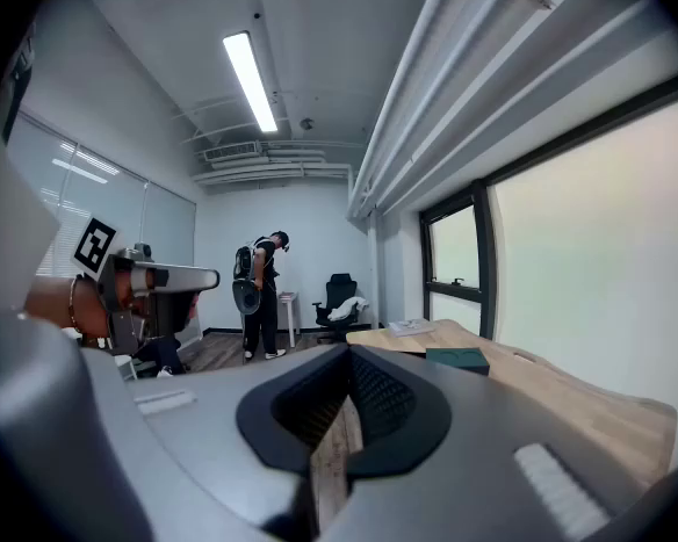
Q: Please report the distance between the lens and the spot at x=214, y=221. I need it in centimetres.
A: approximately 287.2 cm
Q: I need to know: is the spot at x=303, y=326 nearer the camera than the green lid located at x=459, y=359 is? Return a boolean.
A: false
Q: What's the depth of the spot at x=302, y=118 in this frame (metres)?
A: approximately 1.946 m
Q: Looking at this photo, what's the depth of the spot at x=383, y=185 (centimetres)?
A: approximately 161.4 cm
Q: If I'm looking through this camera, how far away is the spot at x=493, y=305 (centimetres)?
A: approximately 101.3 cm
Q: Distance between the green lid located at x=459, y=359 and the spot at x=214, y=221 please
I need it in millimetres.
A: approximately 3857 mm
